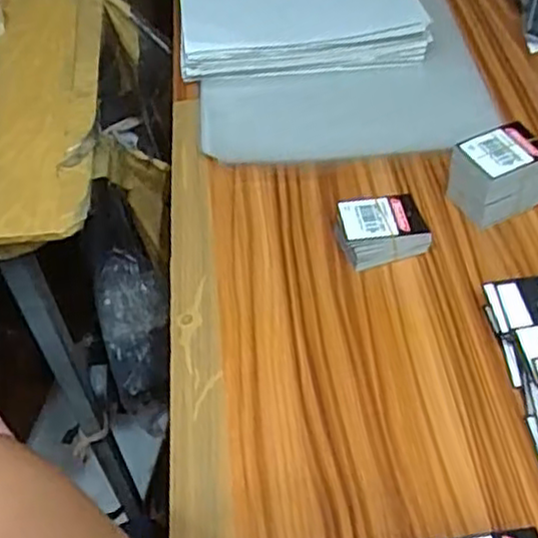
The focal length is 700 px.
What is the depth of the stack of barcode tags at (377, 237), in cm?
46.3
